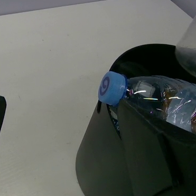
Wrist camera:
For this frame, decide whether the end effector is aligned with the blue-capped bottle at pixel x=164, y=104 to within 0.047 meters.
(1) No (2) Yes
(1) No
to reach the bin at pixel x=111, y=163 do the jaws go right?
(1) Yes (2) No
(1) Yes
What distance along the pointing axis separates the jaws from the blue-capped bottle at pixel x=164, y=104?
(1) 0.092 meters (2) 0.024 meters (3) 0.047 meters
(2) 0.024 meters
